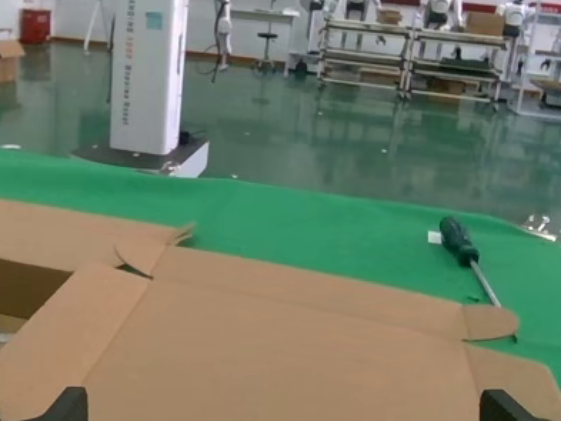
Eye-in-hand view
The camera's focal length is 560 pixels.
**Question:** Taking depth into account, what's the distance between the spot at pixel 42,50 and the glossy hall floor at pixel 353,133? Roughly is fine.
**Answer:** 4.0 meters.

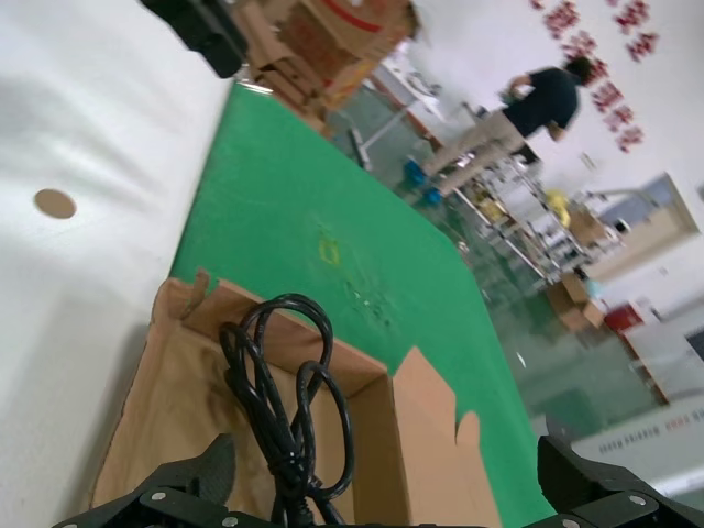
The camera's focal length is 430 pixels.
**Question:** Taking depth into account, what's the distance between the spot at pixel 534,144 and the box at pixel 144,430? Roughly is fine.
**Answer:** 5.6 meters.

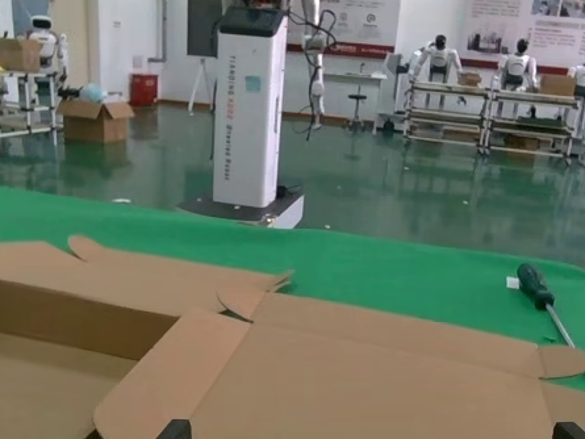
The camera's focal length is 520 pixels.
**Question:** Taking depth into account, what's the distance between the spot at pixel 523,67 and the screwdriver at pixel 540,296? Roughly is fine.
**Answer:** 5.7 meters.

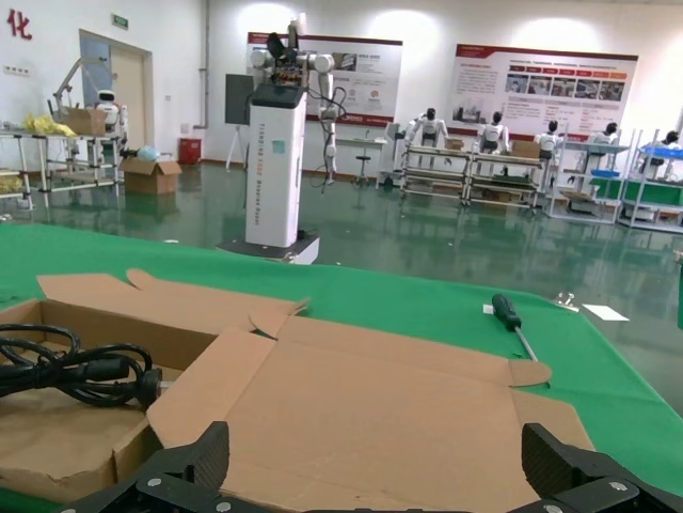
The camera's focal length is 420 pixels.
**Question:** Taking depth into account, what's the distance between the spot at pixel 275,191 and the lid at pixel 374,418? Roughly is fine.
**Answer:** 2.3 meters.

